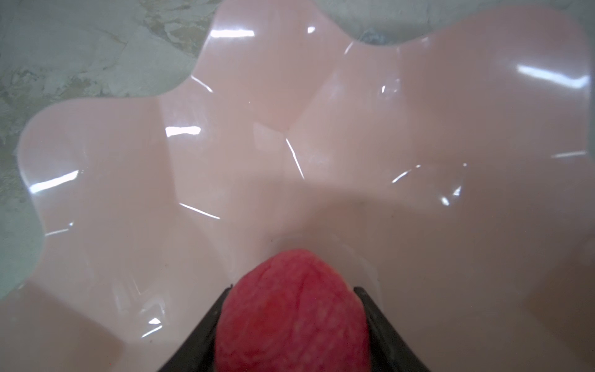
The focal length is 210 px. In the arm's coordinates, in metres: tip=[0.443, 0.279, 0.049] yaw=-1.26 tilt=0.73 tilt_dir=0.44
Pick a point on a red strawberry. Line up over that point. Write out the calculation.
Red strawberry: pixel (293, 316)
Where the gripper would land: (292, 303)
Error right in the picture ~ 0.003 m
Error up in the picture ~ 0.004 m
Picture right, in the arm's axes = (cos(yaw), sin(yaw)) = (cos(-1.26), sin(-1.26)) = (0.306, -0.952)
Picture up, in the arm's axes = (-sin(yaw), cos(yaw)) = (0.952, 0.306)
Move = error right * picture right + error up * picture up = 0.003 * (0.306, -0.952) + 0.004 * (0.952, 0.306) = (0.005, -0.002) m
Goal = tip + move = (0.443, 0.279) + (0.005, -0.002) = (0.448, 0.277) m
Distance to move = sqrt(0.005**2 + (-0.002)**2) = 0.005 m
Lined up to begin with (within 0.02 m)? 0.005 < 0.02, so yes
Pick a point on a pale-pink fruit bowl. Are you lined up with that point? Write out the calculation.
Pale-pink fruit bowl: pixel (257, 128)
Where the gripper would land: (292, 303)
Error right in the picture ~ -0.016 m
Error up in the picture ~ 0.075 m
Picture right, in the arm's axes = (cos(yaw), sin(yaw)) = (cos(-1.26), sin(-1.26)) = (0.306, -0.952)
Picture up, in the arm's axes = (-sin(yaw), cos(yaw)) = (0.952, 0.306)
Move = error right * picture right + error up * picture up = -0.016 * (0.306, -0.952) + 0.075 * (0.952, 0.306) = (0.067, 0.038) m
Goal = tip + move = (0.443, 0.279) + (0.067, 0.038) = (0.510, 0.317) m
Distance to move = sqrt(0.067**2 + 0.038**2) = 0.077 m
Lined up (within 0.02 m)? 0.077 >= 0.02, so no
